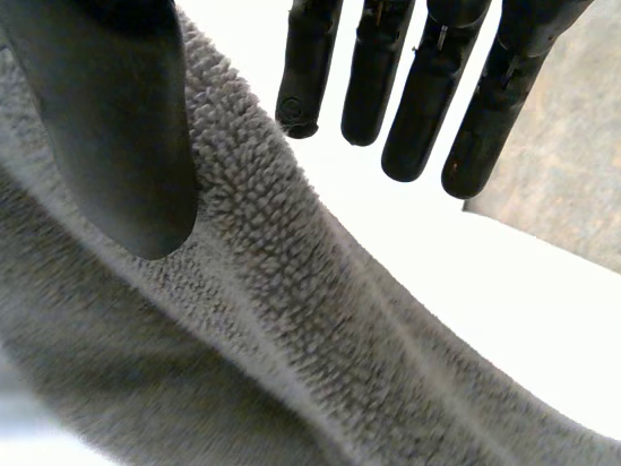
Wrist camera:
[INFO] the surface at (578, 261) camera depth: 594 mm.
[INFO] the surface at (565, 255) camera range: 618 mm.
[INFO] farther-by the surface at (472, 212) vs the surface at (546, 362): 413 mm.
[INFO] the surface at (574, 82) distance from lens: 624 mm.
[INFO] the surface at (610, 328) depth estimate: 451 mm.
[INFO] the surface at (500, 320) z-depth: 466 mm.
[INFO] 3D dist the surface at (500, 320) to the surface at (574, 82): 391 mm.
